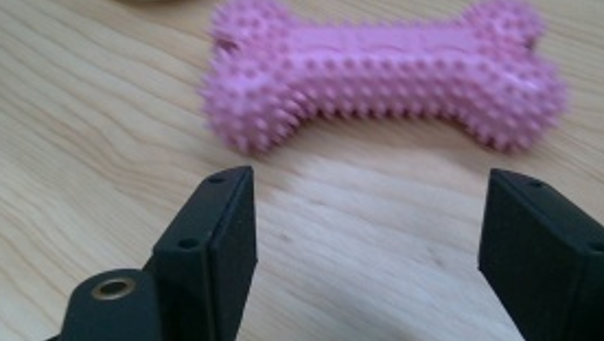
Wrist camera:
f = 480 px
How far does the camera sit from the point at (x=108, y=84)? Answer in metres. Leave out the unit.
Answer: 0.185
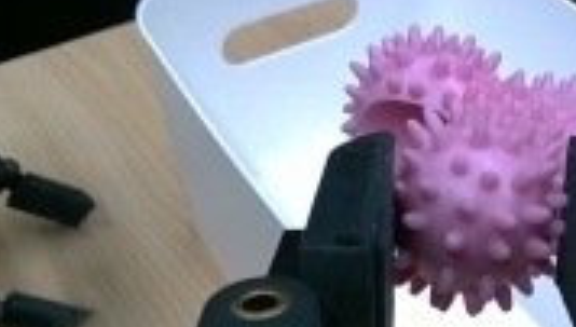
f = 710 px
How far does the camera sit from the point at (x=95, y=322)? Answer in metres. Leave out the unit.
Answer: 0.387
